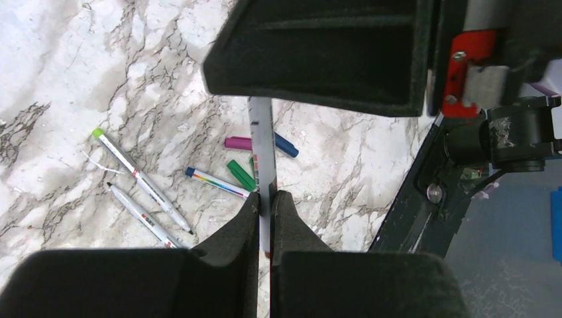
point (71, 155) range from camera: 10.2 inches
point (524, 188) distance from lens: 20.6 inches
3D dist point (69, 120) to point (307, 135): 9.7 inches
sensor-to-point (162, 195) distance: 11.0 inches
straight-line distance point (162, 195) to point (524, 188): 24.1 inches
